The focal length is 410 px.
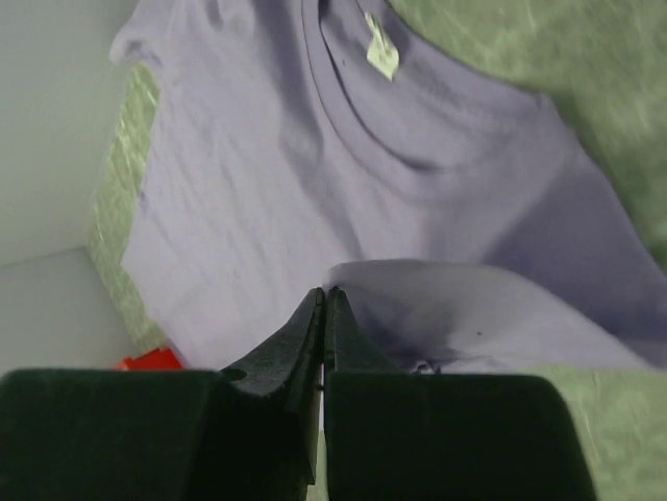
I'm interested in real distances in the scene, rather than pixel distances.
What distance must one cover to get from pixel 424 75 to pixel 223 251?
305 mm

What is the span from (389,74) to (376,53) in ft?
0.050

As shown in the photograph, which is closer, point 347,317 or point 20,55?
point 347,317

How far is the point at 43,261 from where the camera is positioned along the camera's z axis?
854 millimetres

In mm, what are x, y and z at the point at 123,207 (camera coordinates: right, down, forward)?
(-336, -64, 628)

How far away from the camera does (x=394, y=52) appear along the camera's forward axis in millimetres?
243

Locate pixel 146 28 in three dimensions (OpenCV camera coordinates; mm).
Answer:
(-171, -193, 355)

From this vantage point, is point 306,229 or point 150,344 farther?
point 150,344

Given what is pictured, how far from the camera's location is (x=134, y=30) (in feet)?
1.193

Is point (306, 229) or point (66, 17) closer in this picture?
point (306, 229)

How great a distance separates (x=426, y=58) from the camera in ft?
0.758

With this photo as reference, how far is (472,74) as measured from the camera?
0.217 meters

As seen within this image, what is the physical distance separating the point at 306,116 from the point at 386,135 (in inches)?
2.81

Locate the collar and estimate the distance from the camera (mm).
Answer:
(417, 157), 256 mm

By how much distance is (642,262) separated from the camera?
192 millimetres

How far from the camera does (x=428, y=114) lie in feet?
0.793

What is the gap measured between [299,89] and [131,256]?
20.01 inches

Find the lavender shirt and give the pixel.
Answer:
(448,297)

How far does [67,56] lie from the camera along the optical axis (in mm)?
419
